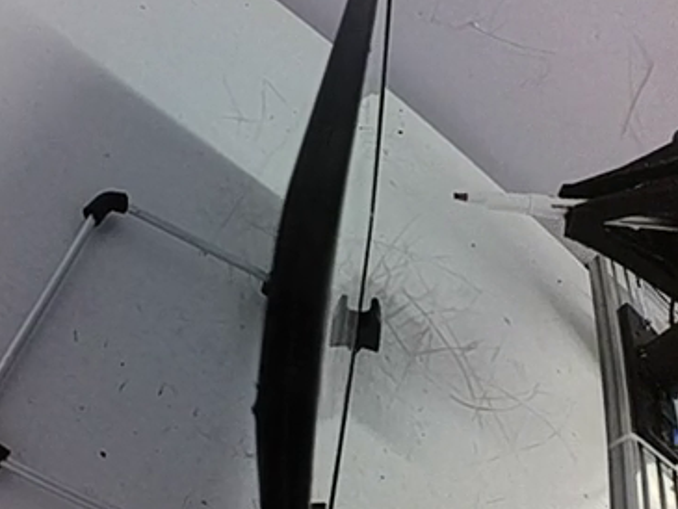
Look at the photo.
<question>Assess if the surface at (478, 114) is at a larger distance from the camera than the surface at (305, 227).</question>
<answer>yes</answer>
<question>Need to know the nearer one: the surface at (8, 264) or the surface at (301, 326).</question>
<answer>Looks like the surface at (301, 326).</answer>
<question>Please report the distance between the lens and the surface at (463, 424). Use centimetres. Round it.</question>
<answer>It's roughly 39 cm from the lens.</answer>
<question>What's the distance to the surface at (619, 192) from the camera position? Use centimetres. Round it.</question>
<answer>I'd estimate 27 cm.</answer>
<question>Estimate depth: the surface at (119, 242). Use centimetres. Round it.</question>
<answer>Looks like 31 cm.</answer>
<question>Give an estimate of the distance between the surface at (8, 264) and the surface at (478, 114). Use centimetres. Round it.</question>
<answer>roughly 55 cm</answer>
